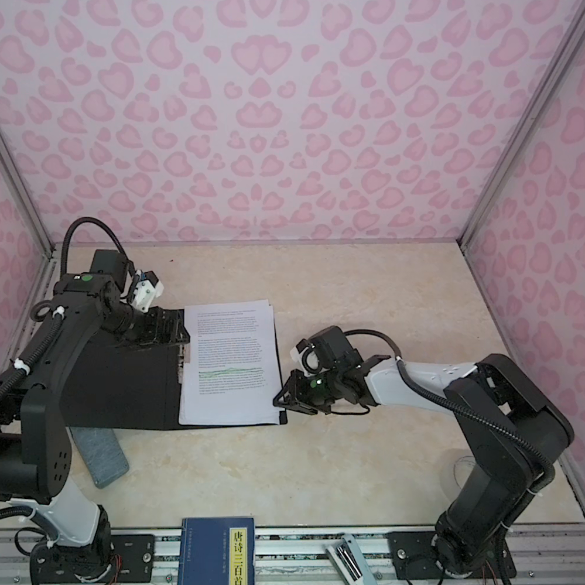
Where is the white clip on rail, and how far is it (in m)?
(344, 550), 0.737 m
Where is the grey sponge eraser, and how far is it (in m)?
(106, 463), 0.826 m
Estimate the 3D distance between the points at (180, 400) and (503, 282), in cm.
86.5
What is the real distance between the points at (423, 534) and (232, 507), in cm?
34.0
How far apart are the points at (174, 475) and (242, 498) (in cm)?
13.6
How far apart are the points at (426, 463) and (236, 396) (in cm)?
39.5
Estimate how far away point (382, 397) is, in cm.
67.5
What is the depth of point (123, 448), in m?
0.873
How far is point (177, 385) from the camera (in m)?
0.954
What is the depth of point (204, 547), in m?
0.749
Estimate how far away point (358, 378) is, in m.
0.702
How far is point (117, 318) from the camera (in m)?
0.718
